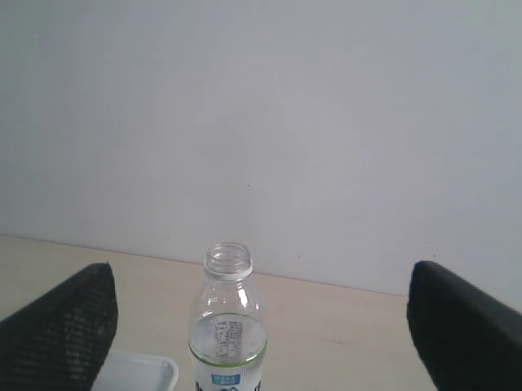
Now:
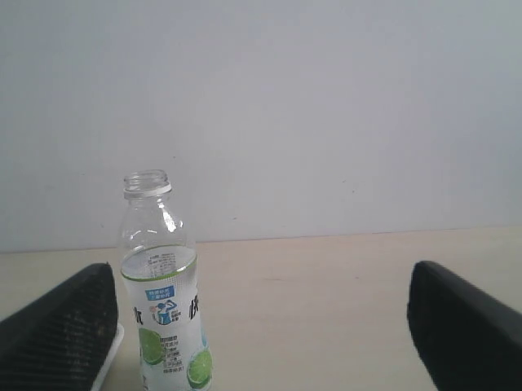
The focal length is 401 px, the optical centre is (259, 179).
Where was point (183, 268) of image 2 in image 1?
[253, 358]
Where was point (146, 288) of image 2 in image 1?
[212, 372]
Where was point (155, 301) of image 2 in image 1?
[219, 386]
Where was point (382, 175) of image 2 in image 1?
[470, 245]
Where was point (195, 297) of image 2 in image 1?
[258, 383]
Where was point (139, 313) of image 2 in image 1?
[201, 389]
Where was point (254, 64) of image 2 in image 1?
[348, 109]
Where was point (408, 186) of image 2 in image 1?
[497, 261]
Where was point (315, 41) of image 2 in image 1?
[421, 94]
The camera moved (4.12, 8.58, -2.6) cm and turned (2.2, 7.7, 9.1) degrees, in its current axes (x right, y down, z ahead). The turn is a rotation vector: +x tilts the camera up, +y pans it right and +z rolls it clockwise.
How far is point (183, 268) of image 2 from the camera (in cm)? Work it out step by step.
Match in image 1: (253, 358)
Lens distortion: small
Corrected for the turn = (253, 358) rotated by (-2.2, -7.7, -9.1) degrees = (229, 381)
Shift in y = 381 - 268 = 113 px
Pixels from centre = 381 - 179 = 202 px
Depth = (focal length * move down - pixels from centre * move ahead) / shift = (401 * 8.58 - 202 * (-2.6)) / 113 = (3440.58 - (-525.2)) / 113 = 3965.78 / 113 = 35.1 cm
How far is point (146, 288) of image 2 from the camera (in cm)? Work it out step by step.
Match in image 1: (212, 372)
Lens distortion: small
Corrected for the turn = (212, 372) rotated by (-2.2, -7.7, -9.1) degrees = (189, 405)
Shift in y = 405 - 288 = 117 px
Pixels from centre = 405 - 179 = 226 px
Depth = (focal length * move down - pixels from centre * move ahead) / shift = (401 * 8.58 - 226 * (-2.6)) / 117 = (3440.58 - (-587.6)) / 117 = 4028.18 / 117 = 34.4 cm
